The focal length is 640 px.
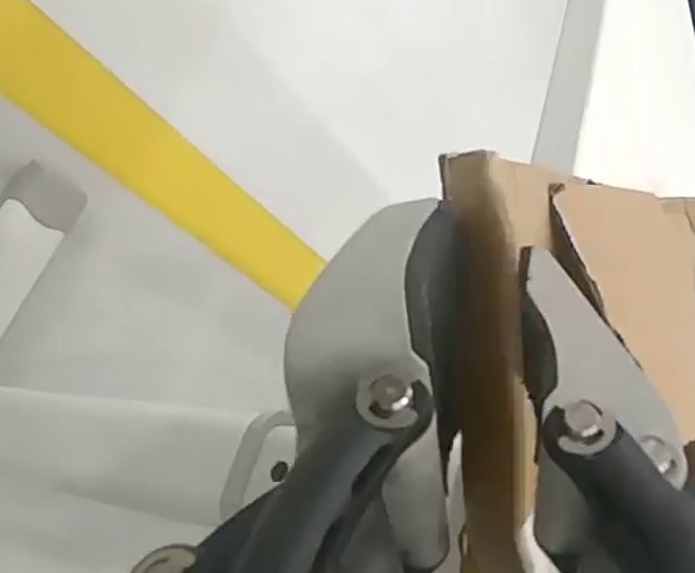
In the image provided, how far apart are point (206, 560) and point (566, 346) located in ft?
0.194

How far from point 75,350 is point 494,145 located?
106.8 cm

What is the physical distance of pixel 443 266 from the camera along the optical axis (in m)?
0.119

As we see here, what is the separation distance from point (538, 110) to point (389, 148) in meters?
0.775

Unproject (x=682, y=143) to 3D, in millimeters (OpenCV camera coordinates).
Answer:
(163, -71, 284)

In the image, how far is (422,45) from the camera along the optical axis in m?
1.247

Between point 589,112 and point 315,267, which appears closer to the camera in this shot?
point 589,112

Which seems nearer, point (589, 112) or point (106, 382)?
point (589, 112)

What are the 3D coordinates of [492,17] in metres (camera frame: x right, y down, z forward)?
(0.347, -0.664, 1.497)

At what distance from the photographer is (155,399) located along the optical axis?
78.1 cm

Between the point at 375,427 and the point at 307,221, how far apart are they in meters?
0.905

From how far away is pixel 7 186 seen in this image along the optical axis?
2.190ft

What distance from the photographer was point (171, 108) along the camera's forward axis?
2.657ft

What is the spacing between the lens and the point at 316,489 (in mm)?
82

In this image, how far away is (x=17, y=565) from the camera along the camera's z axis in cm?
65.3

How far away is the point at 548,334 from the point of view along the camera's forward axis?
0.334 ft

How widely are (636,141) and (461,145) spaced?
1.179 meters

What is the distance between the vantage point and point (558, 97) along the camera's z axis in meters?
0.187

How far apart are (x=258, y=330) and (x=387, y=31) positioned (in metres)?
0.624

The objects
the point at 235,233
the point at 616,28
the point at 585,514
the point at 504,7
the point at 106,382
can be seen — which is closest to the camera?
the point at 585,514

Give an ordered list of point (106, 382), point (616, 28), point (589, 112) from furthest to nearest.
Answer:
point (106, 382), point (616, 28), point (589, 112)

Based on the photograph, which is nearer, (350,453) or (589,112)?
(350,453)

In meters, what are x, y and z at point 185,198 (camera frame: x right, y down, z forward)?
(-0.193, -0.107, 0.821)
